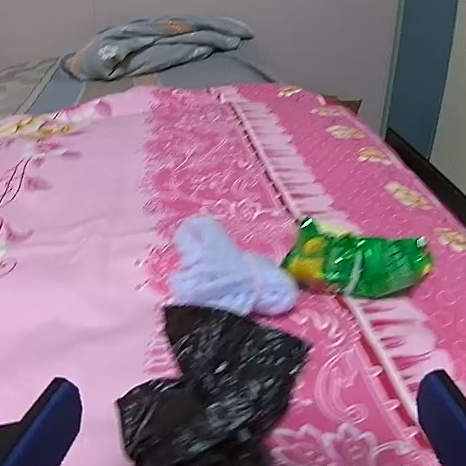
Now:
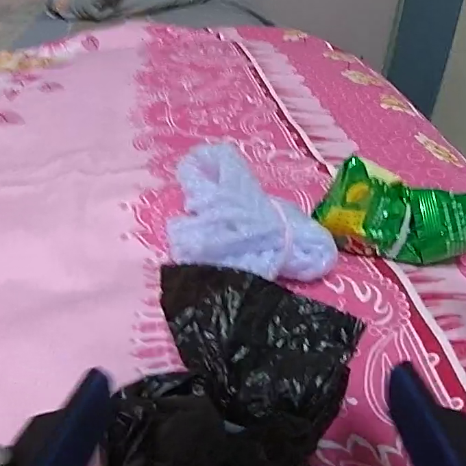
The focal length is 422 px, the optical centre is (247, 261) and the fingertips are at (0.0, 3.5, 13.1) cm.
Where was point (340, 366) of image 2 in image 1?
[285, 375]
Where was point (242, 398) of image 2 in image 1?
[218, 396]
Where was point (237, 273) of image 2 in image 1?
[215, 312]
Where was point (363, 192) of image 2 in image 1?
[317, 245]
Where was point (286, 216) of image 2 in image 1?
[258, 266]
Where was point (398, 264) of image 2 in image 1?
[354, 299]
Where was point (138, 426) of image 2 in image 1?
[146, 410]
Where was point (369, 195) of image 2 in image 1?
[322, 247]
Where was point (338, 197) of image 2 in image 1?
[299, 249]
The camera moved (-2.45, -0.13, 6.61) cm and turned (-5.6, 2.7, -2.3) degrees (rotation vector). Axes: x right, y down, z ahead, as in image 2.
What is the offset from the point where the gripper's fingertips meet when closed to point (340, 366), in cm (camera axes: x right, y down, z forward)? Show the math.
In image 1: (285, 375)
Lens distortion: small
Corrected for the turn = (285, 375) rotated by (5.6, -2.7, 2.3) degrees = (261, 332)
Parallax in x = 261 - 340 = -79 px
Pixels from centre = 261 - 247 = 14 px
Depth = (focal length * move right - pixels from centre * move ahead) / parallax = (422 * (-2.45) - 14 * 6.61) / (-79) = (-1033.9 - 92.54) / (-79) = -1126.44 / (-79) = 14.3 cm
Right of the camera: about 3.2 cm
Down from the camera: about 3.7 cm
Offset = (right, down, depth) - fingertips = (3.2, 3.7, 14.3) - (0.0, 3.5, 13.1) = (3.2, 0.2, 1.2) cm
Between the fingers? maybe
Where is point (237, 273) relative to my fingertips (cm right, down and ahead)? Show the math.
In image 1: (215, 312)
Lens distortion: small
Corrected for the turn = (215, 312) rotated by (5.6, -2.7, 2.3) degrees = (194, 269)
Parallax in x = 194 - 237 = -43 px
Pixels from centre = 194 - 247 = -53 px
Depth = (focal length * move right - pixels from centre * move ahead) / parallax = (422 * (-2.45) - (-53) * 6.61) / (-43) = (-1033.9 - (-350.33)) / (-43) = -683.57 / (-43) = 15.9 cm
Right of the camera = (x - centre x) * depth / focal length = (237 - 247) * 15.9 / 422 = -0.4 cm
Down from the camera = (y - centre y) * depth / focal length = (273 - 261) * 15.9 / 422 = 0.5 cm
Offset = (right, down, depth) - fingertips = (-0.4, 0.5, 15.9) - (0.0, 3.5, 13.1) = (-0.4, -3.0, 2.8) cm
Between the fingers? no
